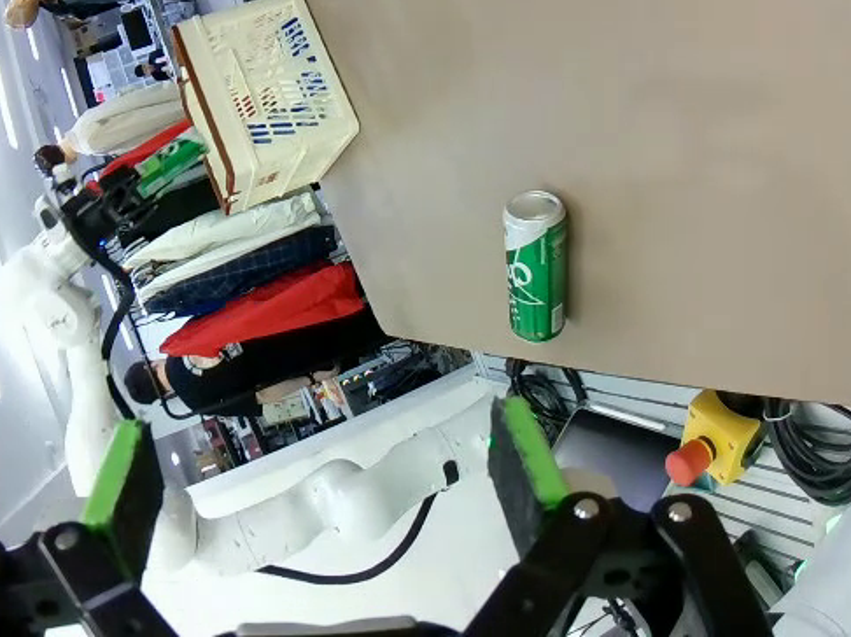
The basket at <265, 102> and the can at <534, 216>: distance, in inches?
19.1 inches
Could you tell me the width of the can, in inches?
2.0 inches
Which of these two is further from the camera: the basket, the can?
The basket
